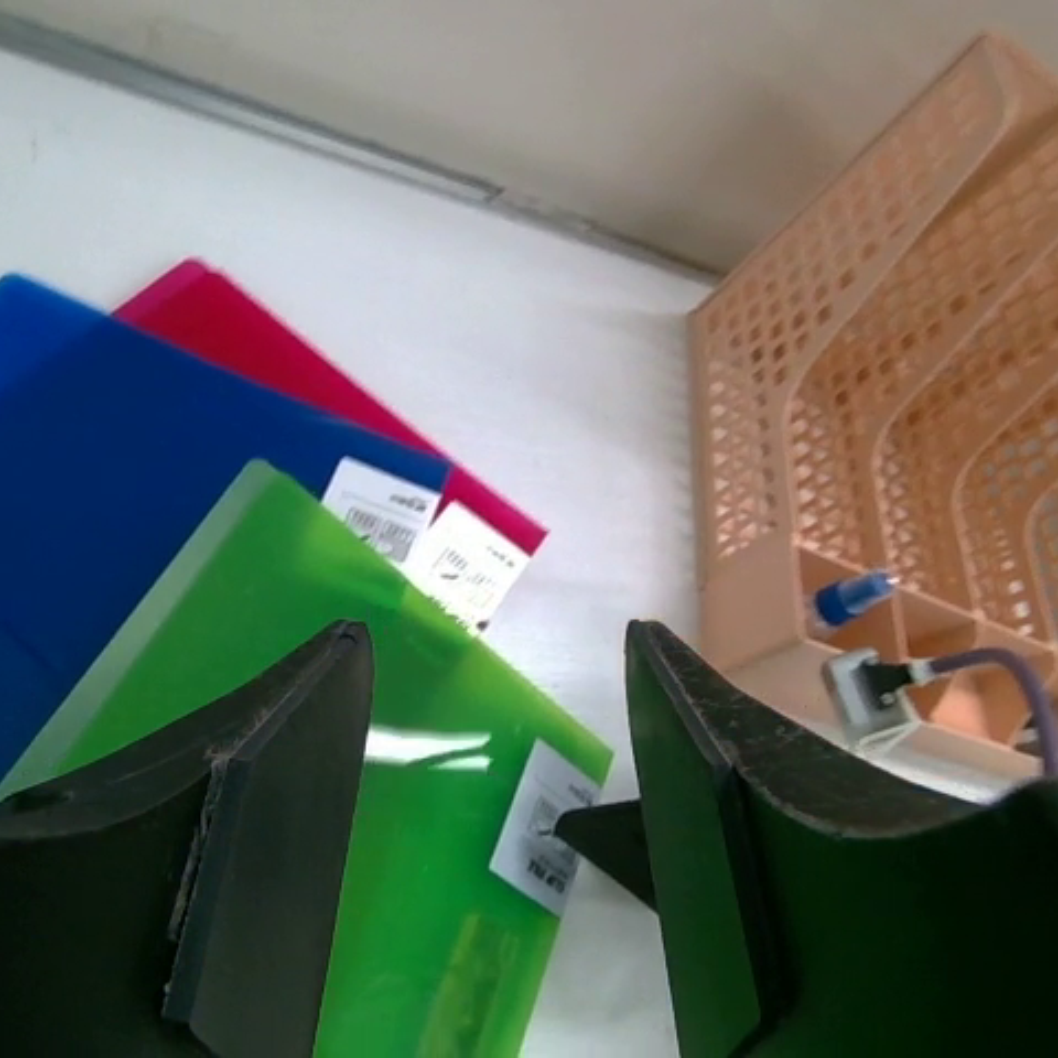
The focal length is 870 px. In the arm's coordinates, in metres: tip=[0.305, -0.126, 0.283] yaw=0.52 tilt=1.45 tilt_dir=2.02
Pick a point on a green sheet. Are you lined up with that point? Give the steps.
Green sheet: pixel (439, 959)
Going straight down, the gripper lands at: (208, 874)
Error right in the picture ≈ 0.103 m
Error up in the picture ≈ -0.028 m
Picture right, in the arm's axes = (cos(yaw), sin(yaw)) = (cos(0.52), sin(0.52)) = (0.868, 0.497)
Picture up, in the arm's axes = (-sin(yaw), cos(yaw)) = (-0.497, 0.868)
Move = error right · picture right + error up · picture up = 0.103 · (0.868, 0.497) + (-0.028) · (-0.497, 0.868) = (0.103, 0.027) m
Goal = tip + move = (0.305, -0.126) + (0.103, 0.027) = (0.408, -0.099) m
Length of the move = √(0.103² + 0.027²) = 0.106 m
Lined up (within 0.02 m)? 0.106 ≥ 0.02, so no
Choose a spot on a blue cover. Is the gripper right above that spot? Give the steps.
Blue cover: pixel (18, 494)
Going straight down, the gripper lands at: (208, 874)
Error right in the picture ≈ -0.107 m
Error up in the picture ≈ 0.148 m
Picture right, in the arm's axes = (cos(yaw), sin(yaw)) = (cos(0.52), sin(0.52)) = (0.868, 0.497)
Picture up, in the arm's axes = (-sin(yaw), cos(yaw)) = (-0.497, 0.868)
Move = error right · picture right + error up · picture up = -0.107 · (0.868, 0.497) + 0.148 · (-0.497, 0.868) = (-0.166, 0.075) m
Goal = tip + move = (0.305, -0.126) + (-0.166, 0.075) = (0.139, -0.051) m
Length of the move = √((-0.166)² + 0.075²) = 0.182 m
Lined up (within 0.02 m)? 0.182 ≥ 0.02, so no
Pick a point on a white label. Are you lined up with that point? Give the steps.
White label: pixel (532, 858)
Going straight down, the gripper lands at: (208, 874)
Error right in the picture ≈ 0.149 m
Error up in the picture ≈ 0.018 m
Picture right, in the arm's axes = (cos(yaw), sin(yaw)) = (cos(0.52), sin(0.52)) = (0.868, 0.497)
Picture up, in the arm's axes = (-sin(yaw), cos(yaw)) = (-0.497, 0.868)
Move = error right · picture right + error up · picture up = 0.149 · (0.868, 0.497) + 0.018 · (-0.497, 0.868) = (0.120, 0.090) m
Goal = tip + move = (0.305, -0.126) + (0.120, 0.090) = (0.425, -0.036) m
Length of the move = √(0.120² + 0.090²) = 0.150 m
Lined up (within 0.02 m)? 0.150 ≥ 0.02, so no
